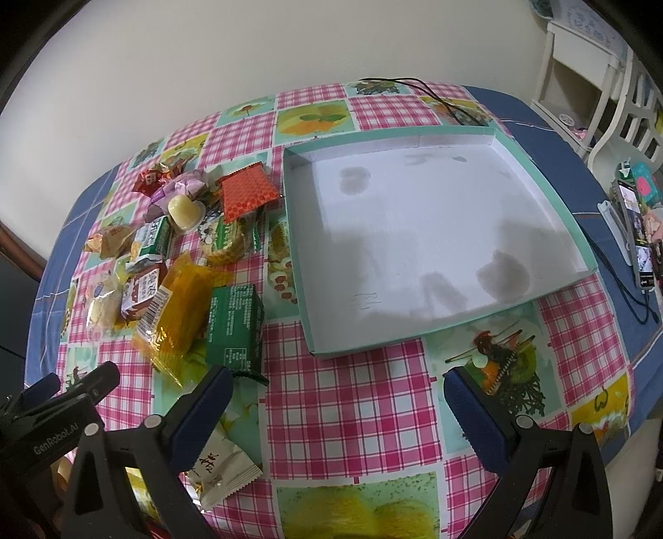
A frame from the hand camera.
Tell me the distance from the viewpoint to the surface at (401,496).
Around 5.1 in.

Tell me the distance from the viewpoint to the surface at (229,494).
Around 5.1 in.

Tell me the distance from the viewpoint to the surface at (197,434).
Around 2.7 in.

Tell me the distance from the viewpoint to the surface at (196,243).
Around 9.9 in.

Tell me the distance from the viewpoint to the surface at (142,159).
Around 14.8 in.

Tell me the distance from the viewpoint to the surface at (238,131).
Around 13.2 in.

